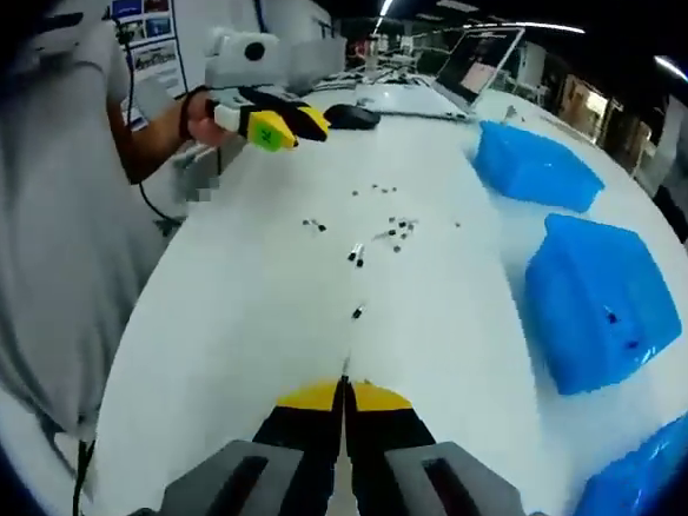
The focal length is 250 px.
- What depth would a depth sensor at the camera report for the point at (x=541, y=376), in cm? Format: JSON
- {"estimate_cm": 10.6}
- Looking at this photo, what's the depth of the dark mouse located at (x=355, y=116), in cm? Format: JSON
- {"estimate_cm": 35.1}
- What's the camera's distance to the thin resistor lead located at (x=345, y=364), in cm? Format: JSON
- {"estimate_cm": 12.9}
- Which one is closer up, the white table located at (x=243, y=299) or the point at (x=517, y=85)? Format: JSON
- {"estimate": "white table located at (x=243, y=299)"}
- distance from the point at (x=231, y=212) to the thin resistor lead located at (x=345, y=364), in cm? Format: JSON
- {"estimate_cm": 18.7}
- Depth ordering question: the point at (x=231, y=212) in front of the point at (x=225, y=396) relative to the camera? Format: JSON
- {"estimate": false}
